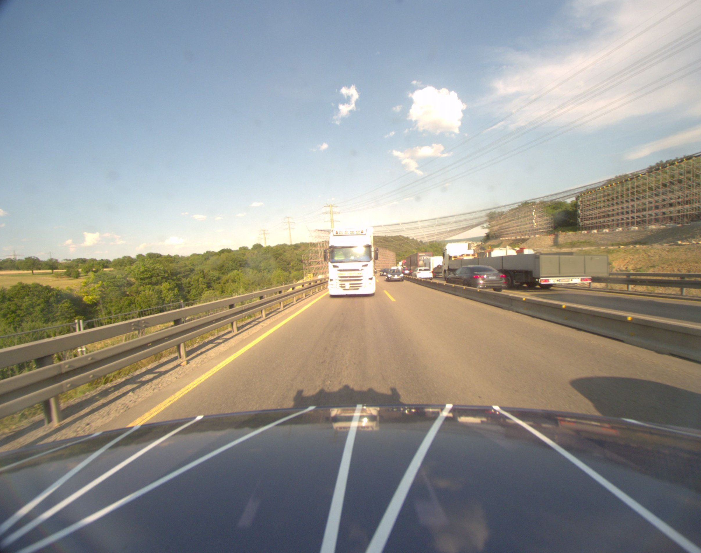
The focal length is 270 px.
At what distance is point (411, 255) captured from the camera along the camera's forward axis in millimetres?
52942

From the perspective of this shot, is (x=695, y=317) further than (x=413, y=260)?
No

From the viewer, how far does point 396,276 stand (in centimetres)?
2881

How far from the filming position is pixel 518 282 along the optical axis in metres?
14.2

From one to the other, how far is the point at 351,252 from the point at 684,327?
12667 millimetres

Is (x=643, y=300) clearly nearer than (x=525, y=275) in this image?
Yes

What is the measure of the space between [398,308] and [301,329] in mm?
4433

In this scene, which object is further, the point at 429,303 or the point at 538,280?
the point at 538,280

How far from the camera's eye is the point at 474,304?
35.0 ft

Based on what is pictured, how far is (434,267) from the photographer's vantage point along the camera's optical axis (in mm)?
34550

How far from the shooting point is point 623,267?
2539 inches

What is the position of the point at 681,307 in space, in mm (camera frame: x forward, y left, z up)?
(8066, -10495, -1000)

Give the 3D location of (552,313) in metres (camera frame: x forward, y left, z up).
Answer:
(6.44, -5.02, -0.91)

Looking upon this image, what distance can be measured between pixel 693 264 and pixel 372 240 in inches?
2964

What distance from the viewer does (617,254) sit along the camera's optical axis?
71.1 metres

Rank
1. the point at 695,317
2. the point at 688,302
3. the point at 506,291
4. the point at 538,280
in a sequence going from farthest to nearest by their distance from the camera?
the point at 538,280, the point at 506,291, the point at 688,302, the point at 695,317

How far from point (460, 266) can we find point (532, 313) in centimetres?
1611

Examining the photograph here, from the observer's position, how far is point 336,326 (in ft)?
25.0

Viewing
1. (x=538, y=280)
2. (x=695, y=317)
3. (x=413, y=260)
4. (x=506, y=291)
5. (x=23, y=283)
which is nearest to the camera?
(x=695, y=317)

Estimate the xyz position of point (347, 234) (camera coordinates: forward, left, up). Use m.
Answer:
(13.55, 0.12, 2.15)

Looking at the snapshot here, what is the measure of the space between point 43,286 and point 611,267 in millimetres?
152105

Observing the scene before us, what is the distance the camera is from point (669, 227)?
70228 mm

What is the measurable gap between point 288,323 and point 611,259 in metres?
95.2
